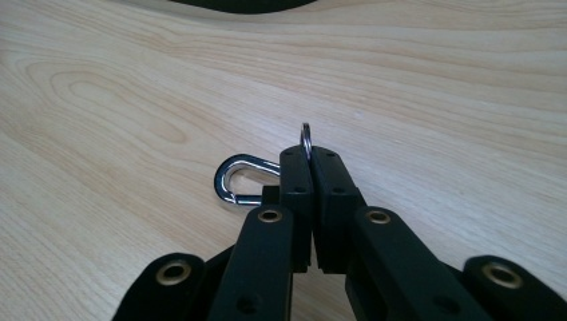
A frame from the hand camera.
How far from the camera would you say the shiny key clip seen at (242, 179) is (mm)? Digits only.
132
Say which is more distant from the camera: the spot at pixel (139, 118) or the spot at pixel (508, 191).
spot at pixel (139, 118)
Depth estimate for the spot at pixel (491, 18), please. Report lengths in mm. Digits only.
153
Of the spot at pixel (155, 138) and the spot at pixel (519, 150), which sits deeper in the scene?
spot at pixel (155, 138)
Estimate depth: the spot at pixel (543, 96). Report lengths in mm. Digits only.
126
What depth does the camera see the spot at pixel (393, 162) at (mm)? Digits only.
123
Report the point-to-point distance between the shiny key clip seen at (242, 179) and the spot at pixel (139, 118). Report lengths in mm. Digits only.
76
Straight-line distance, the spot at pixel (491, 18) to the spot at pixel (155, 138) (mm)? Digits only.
189
